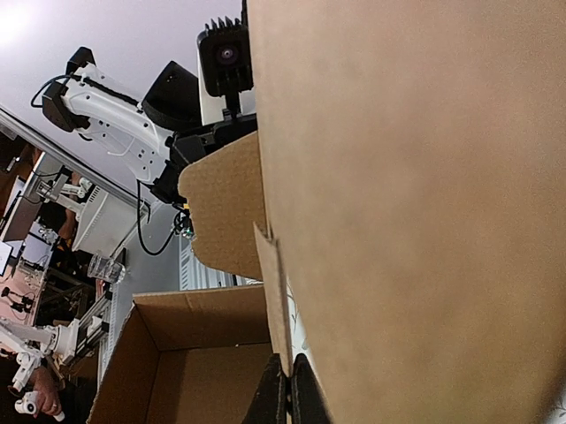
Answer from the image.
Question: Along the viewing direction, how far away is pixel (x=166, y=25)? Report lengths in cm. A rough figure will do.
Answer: 57

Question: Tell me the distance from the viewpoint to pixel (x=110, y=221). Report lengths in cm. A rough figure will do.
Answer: 89

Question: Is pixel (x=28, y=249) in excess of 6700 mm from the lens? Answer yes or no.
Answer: no

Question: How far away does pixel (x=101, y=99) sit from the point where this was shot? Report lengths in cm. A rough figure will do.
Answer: 32

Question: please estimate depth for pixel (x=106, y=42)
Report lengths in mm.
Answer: 556

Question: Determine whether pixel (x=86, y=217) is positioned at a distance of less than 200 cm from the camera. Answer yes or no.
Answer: yes

